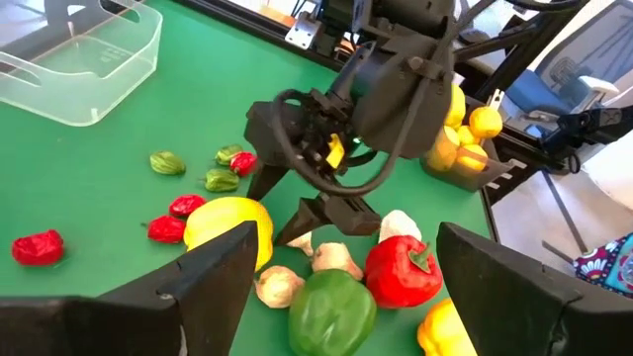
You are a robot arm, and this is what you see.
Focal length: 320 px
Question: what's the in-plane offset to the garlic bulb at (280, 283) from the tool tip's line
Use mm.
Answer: 49 to the left / 147 down

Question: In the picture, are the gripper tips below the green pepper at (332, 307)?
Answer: No.

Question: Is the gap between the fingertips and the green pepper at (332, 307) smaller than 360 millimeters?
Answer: Yes.

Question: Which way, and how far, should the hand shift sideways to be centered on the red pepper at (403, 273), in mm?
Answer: 74 to the right

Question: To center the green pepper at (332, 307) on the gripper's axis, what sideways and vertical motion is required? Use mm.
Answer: 1 to the right / 145 down

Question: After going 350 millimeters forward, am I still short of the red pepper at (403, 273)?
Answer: No.

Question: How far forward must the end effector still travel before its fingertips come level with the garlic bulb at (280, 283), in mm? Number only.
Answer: 166

